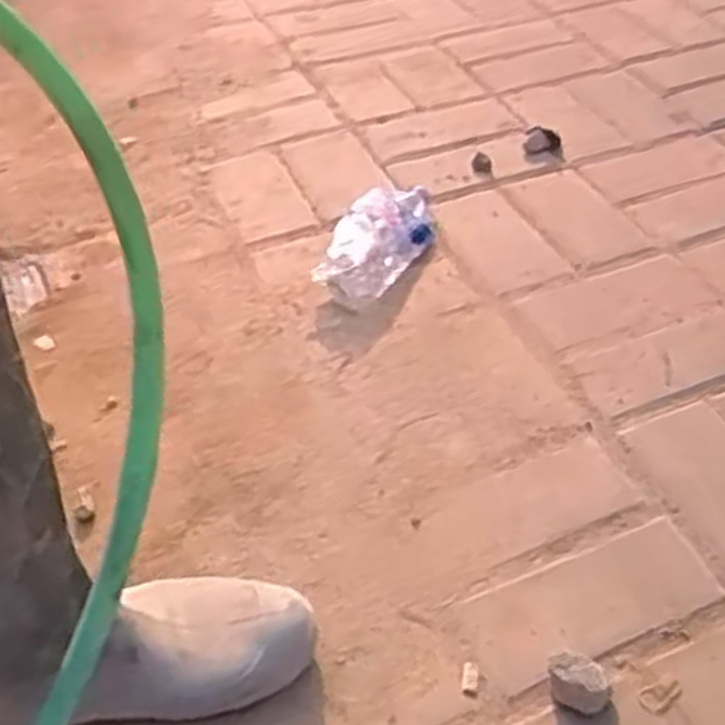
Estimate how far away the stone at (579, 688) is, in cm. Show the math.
Edge pixels: (549, 683), (611, 683)
True size ≈ 4.3 cm
Size in the image = 611 - 549 = 62 px
Focal length ≈ 970 px
Depth = focal length × true size / size in the image = 970 × 4.3 / 62 = 67.3 cm
